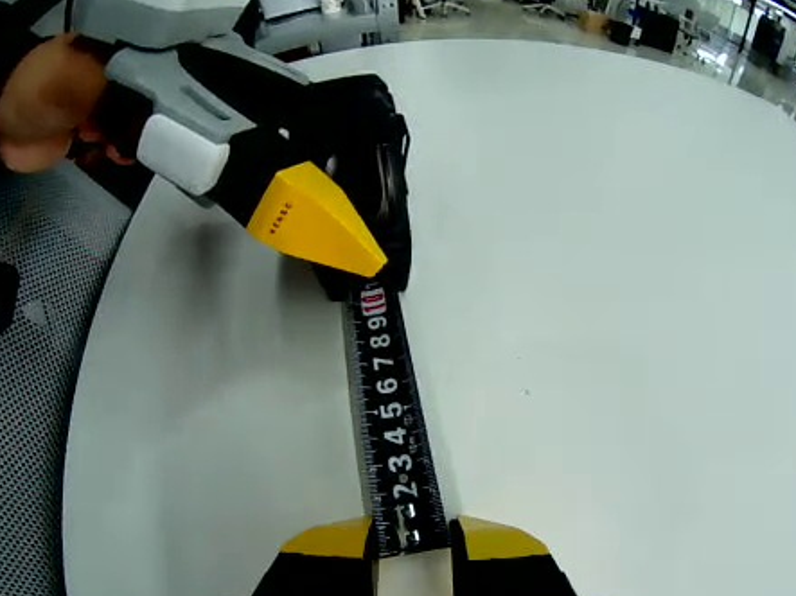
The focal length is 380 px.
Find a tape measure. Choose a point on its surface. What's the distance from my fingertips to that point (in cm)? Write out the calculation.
Where the fingertips would meet: pixel (416, 514), depth ≈ 12.5 cm
Tape measure: pixel (403, 499), depth ≈ 11.7 cm
Forward = object depth − fingertip depth = 11.7 − 12.5 = -0.8 cm
Right of the fingertips ≈ -0.4 cm
Down from the fingertips ≈ -1.0 cm
Distance = √(forward² + right² + down²) = √((-0.8)² + (-0.4)² + (-1.0)²) = 1.3 cm
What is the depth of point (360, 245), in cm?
12.7
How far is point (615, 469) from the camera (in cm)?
13.0
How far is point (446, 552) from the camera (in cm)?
11.9
